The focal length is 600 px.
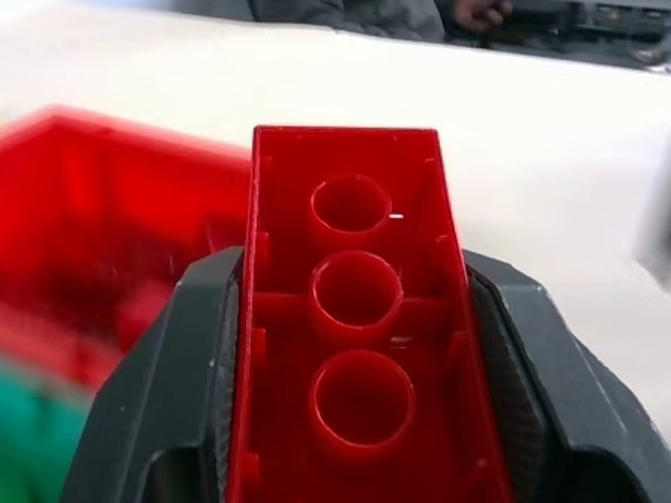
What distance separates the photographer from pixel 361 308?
92 mm

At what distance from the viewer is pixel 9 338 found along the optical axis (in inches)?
5.83

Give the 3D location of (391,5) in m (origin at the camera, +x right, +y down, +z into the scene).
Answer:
(0.095, -0.427, 1.011)

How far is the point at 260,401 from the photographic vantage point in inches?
3.19

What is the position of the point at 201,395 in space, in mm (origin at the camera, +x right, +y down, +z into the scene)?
(-14, 15, 63)

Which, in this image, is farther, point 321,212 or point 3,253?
point 3,253

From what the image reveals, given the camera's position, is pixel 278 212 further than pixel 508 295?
Yes

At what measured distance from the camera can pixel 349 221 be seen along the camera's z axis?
0.10 metres

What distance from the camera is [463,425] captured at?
7.6 centimetres

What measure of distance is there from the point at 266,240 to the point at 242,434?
3.2 centimetres

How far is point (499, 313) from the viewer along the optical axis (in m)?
0.08

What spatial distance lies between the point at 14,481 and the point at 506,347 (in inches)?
5.79

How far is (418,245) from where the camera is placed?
0.319 feet

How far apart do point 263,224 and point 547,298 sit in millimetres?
47

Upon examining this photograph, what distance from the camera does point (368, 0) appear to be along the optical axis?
0.99 meters

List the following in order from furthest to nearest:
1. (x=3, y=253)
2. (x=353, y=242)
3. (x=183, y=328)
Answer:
(x=3, y=253)
(x=353, y=242)
(x=183, y=328)

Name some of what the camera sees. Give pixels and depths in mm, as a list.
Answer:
- oblong red block (362, 335): 83 mm

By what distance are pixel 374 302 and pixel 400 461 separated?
0.077 feet
